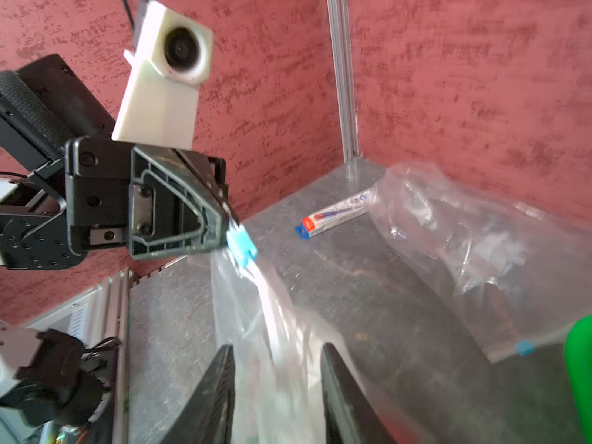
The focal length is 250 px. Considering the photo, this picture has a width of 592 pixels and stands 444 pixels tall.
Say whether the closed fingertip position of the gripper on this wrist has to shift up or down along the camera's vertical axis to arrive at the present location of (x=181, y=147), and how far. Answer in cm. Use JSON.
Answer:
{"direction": "up", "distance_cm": 9.8}

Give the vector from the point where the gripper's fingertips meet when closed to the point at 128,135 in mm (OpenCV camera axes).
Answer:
(-97, -99, 50)

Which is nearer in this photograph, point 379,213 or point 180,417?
point 180,417

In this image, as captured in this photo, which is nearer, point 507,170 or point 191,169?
point 191,169

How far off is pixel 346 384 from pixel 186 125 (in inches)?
6.59

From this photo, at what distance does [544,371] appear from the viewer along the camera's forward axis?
323 millimetres

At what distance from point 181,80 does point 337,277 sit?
0.405m

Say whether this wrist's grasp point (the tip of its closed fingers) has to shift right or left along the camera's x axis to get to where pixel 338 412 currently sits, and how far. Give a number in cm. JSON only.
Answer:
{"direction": "right", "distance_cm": 1.9}

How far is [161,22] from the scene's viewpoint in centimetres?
12.2

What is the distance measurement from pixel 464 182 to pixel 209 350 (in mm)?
588

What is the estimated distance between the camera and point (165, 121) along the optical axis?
0.155 meters

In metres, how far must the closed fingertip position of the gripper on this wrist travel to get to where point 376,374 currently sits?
0.316

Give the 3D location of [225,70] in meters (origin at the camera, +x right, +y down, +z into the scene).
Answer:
(-0.159, -0.317, 0.541)

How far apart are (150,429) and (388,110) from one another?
0.751 m

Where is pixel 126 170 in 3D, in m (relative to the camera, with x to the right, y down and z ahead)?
(-0.100, -0.028, 0.138)

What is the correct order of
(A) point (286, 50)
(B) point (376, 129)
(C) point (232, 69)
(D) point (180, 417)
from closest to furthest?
(D) point (180, 417), (C) point (232, 69), (A) point (286, 50), (B) point (376, 129)

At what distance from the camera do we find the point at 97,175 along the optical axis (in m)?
0.129

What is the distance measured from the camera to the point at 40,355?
300 mm

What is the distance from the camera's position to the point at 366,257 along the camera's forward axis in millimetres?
496

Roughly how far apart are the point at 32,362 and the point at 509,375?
1.931 feet

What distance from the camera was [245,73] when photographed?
56.6 centimetres

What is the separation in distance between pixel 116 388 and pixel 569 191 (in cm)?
77.7

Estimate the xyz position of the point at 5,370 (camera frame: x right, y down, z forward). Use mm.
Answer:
(-331, 158, 260)

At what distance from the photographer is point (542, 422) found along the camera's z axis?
0.292 meters

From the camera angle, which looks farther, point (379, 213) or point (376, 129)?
point (376, 129)

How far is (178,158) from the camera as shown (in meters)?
0.149

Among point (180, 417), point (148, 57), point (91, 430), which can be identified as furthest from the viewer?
point (91, 430)
